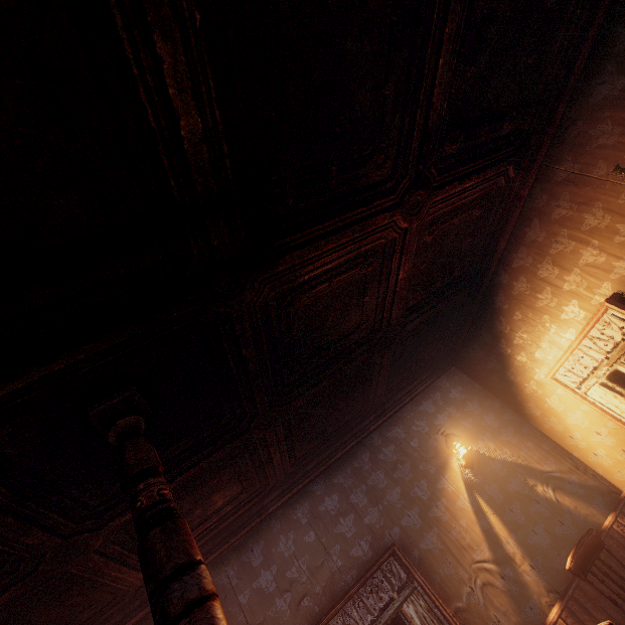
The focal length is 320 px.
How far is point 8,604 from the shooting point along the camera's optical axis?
103 inches

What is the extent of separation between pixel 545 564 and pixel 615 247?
4037 mm

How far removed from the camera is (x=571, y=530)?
4459mm

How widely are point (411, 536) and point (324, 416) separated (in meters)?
2.04

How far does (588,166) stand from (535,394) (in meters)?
3.45

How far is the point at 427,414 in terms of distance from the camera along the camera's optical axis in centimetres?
576

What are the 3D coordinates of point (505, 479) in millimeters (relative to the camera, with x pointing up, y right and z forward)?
(-2539, 2940, 4947)

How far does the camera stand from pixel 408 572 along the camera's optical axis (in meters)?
4.16

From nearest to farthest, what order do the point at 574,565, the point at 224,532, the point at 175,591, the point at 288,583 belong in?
the point at 175,591 → the point at 574,565 → the point at 288,583 → the point at 224,532

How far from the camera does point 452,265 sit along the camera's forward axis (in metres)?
4.28

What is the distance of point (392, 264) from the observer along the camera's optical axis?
3.35 m

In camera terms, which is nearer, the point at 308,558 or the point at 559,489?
the point at 308,558

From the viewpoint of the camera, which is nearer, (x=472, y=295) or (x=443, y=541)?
(x=443, y=541)

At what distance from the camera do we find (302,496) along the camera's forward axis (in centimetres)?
486

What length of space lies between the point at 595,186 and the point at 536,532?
4481mm

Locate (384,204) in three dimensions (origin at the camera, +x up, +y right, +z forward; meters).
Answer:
(0.93, 0.62, 2.76)

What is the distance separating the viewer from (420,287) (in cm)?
405

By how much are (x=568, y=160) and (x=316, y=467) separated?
521cm

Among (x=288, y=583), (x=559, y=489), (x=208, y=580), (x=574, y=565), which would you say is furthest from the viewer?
(x=559, y=489)

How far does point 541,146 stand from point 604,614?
5483mm

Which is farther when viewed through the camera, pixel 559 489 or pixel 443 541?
pixel 559 489

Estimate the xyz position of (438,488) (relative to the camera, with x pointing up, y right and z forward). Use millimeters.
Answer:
(-2645, 1890, 4885)

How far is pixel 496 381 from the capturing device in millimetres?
5777
